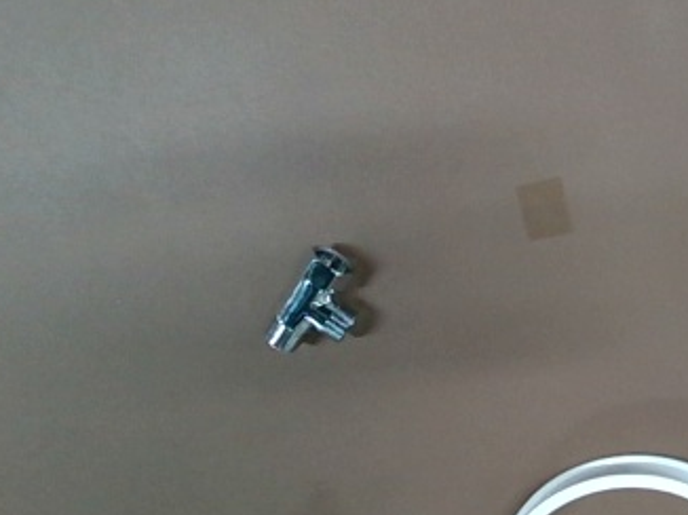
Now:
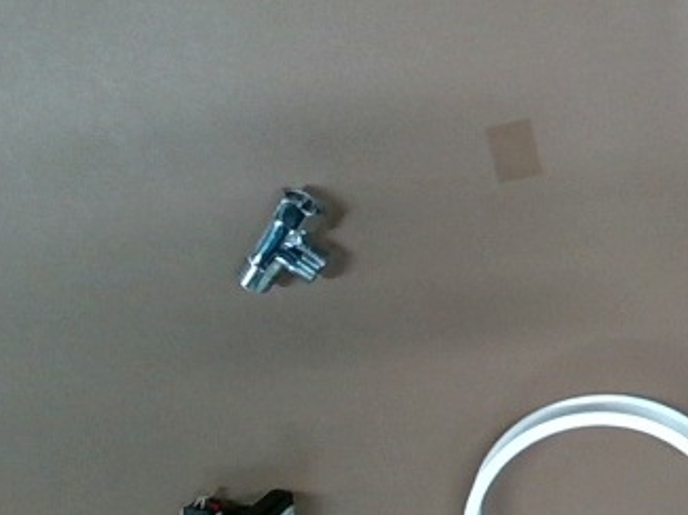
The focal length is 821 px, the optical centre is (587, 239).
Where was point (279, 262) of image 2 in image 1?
[308, 321]
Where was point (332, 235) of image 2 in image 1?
[361, 293]
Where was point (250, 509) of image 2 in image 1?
out of view
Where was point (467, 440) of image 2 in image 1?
[495, 500]
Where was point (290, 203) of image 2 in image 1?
[319, 263]
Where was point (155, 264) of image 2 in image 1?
[183, 322]
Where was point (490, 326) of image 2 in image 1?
[520, 385]
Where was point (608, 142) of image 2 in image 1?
[640, 200]
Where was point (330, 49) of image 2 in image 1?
[361, 108]
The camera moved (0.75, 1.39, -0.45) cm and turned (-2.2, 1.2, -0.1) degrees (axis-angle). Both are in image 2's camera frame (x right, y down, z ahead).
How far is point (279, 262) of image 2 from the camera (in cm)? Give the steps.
Match in image 1: (308, 321)
Lens distortion: small
With the camera's turn undone = (308, 321) rotated by (2.2, -1.2, 0.1) degrees = (289, 289)
Parallax in y = 289 - 262 = 27 px
Pixels from centre = 289 - 239 = 50 px
Depth = (focal length × move down - pixels from centre × move ahead) / parallax = (821 × 1.39 - 50 × (-0.45)) / 27 = (1141.19 - (-22.5)) / 27 = 1163.69 / 27 = 43.1 cm
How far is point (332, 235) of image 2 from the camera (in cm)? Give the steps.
Match in image 1: (361, 293)
Lens distortion: small
With the camera's turn undone = (361, 293) rotated by (2.2, -1.2, 0.1) degrees = (343, 261)
Parallax in y = 261 - 235 = 26 px
Pixels from centre = 261 - 239 = 22 px
Depth = (focal length × move down - pixels from centre × move ahead) / parallax = (821 × 1.39 - 22 × (-0.45)) / 26 = (1141.19 - (-9.9)) / 26 = 1151.09 / 26 = 44.3 cm
